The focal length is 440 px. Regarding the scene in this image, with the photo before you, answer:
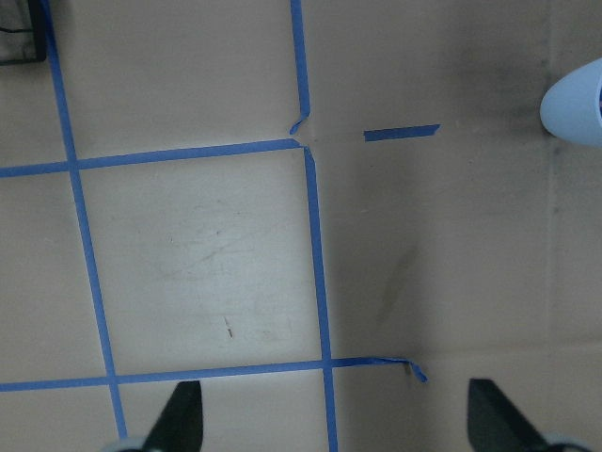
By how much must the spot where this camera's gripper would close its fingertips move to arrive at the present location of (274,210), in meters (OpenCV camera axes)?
(-0.044, -0.074, 0.288)

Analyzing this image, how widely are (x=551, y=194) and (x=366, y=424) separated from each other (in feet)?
1.04

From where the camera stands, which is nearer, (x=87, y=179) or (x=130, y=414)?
(x=87, y=179)

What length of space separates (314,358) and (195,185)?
0.23m

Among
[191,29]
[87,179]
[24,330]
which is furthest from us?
[24,330]

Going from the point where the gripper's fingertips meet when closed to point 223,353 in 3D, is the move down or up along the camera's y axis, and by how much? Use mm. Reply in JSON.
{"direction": "down", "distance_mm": 83}

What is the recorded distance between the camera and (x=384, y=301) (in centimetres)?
46.4

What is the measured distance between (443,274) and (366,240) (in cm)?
8.9

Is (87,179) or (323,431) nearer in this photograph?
(87,179)

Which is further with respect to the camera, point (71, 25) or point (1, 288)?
point (1, 288)

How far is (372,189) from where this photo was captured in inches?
17.41

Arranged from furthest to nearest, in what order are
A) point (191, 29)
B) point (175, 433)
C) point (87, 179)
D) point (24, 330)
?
1. point (24, 330)
2. point (87, 179)
3. point (191, 29)
4. point (175, 433)

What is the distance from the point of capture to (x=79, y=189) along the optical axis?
44.9cm

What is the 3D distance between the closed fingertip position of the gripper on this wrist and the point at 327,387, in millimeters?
346

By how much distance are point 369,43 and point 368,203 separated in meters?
0.15

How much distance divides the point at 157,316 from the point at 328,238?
0.20 meters

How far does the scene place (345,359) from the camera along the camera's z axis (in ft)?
1.57

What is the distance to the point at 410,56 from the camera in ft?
1.37

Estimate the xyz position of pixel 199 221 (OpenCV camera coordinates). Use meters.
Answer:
(-0.109, -0.004, 0.452)

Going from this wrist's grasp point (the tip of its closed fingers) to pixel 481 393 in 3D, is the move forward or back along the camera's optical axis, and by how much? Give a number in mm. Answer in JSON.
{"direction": "back", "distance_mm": 26}

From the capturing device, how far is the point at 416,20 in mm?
411

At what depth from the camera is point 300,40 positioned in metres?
0.42

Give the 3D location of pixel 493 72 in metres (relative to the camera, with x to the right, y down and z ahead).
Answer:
(0.181, -0.147, 0.418)

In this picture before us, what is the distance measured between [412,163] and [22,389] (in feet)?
1.64

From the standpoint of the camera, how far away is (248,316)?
0.47m

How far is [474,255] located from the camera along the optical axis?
0.45 meters

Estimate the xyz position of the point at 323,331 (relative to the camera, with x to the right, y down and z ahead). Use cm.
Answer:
(2.0, 11.5, 47.2)
